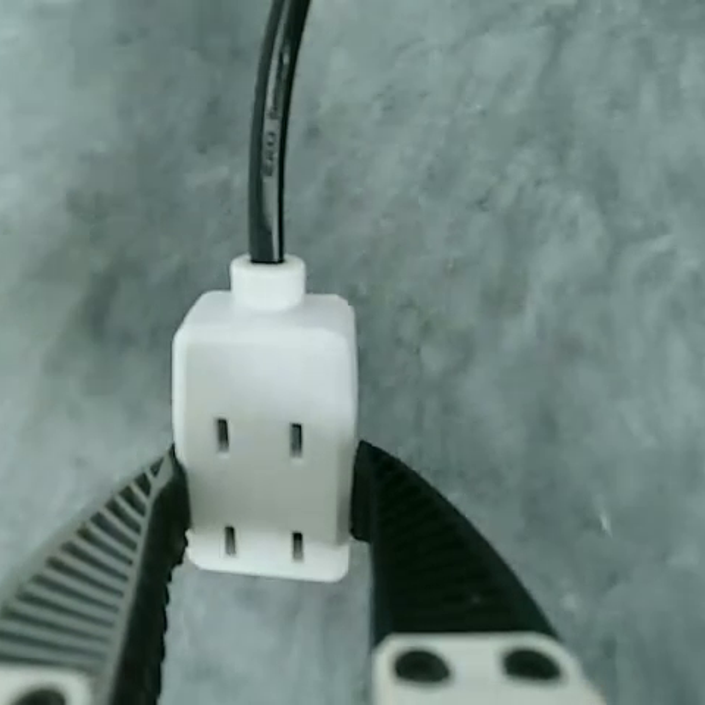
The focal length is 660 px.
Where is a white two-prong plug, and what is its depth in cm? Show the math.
Pixel: (266, 389)
Edges: (265, 265), (265, 575)
Size in the image = 575 − 265 = 310 px
True size ≈ 5.6 cm
Depth = focal length × true size ÷ size in the image = 660 × 5.6 ÷ 310 = 11.9 cm
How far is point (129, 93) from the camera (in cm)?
14.5
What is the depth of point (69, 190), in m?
0.15
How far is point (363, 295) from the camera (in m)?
0.14
